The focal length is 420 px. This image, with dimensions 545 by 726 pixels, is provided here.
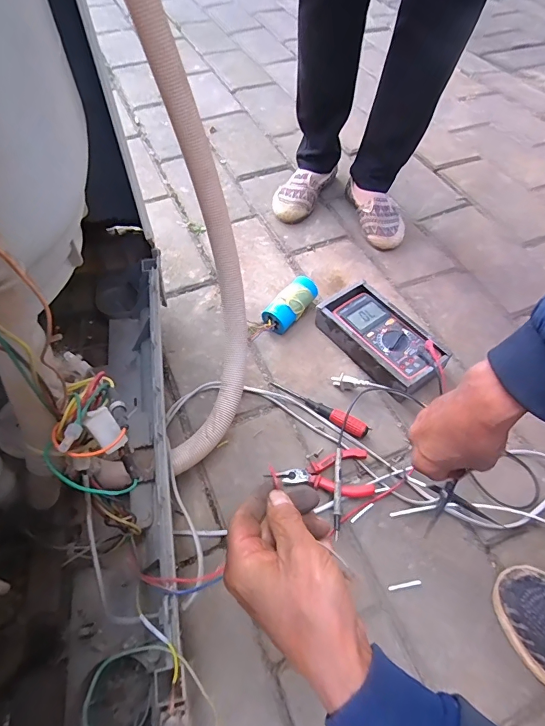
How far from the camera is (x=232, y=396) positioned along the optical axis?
1.916 feet

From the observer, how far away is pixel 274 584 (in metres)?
0.26

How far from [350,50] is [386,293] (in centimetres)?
42.6

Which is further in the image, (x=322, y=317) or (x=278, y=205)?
(x=278, y=205)

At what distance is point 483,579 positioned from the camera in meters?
0.51

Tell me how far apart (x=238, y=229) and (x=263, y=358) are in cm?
35.0

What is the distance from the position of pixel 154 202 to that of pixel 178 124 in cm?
52.6

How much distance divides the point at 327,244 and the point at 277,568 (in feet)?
2.32

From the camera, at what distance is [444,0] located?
62.5 centimetres

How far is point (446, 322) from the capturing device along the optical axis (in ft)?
2.46

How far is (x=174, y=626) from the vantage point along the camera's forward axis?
0.36 metres

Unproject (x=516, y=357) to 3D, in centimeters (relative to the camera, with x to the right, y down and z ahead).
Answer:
(19.3, -0.4, 32.9)

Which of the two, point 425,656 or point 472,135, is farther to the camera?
point 472,135

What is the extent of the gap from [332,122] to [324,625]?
2.850ft

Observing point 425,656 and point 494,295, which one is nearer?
point 425,656

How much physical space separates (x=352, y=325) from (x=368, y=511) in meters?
0.29

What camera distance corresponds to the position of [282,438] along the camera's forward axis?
0.61 m

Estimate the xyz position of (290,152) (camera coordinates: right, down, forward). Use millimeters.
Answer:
(46, -539, 1065)

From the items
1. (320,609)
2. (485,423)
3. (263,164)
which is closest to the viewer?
(320,609)

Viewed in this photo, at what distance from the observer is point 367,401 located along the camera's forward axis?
64.9 cm

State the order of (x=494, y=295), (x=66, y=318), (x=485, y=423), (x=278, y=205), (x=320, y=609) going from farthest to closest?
(x=278, y=205), (x=494, y=295), (x=66, y=318), (x=485, y=423), (x=320, y=609)

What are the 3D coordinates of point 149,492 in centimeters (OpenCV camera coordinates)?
(-13.9, 14.6, 46.9)

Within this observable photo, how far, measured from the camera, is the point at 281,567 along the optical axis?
27.1 centimetres
